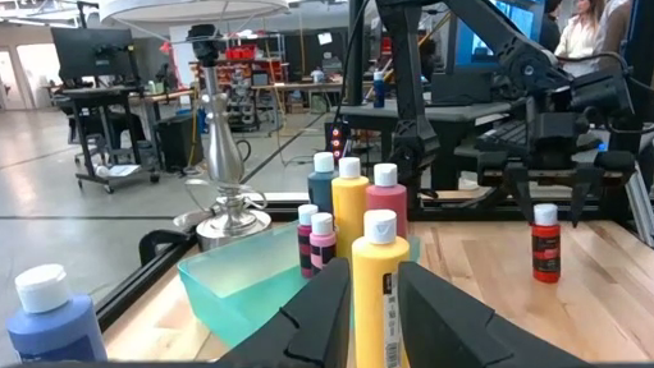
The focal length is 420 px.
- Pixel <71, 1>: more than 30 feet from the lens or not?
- No
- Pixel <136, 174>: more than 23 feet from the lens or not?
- No
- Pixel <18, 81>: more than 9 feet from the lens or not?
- Yes
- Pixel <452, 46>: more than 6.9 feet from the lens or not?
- No
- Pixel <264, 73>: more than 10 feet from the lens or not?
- Yes
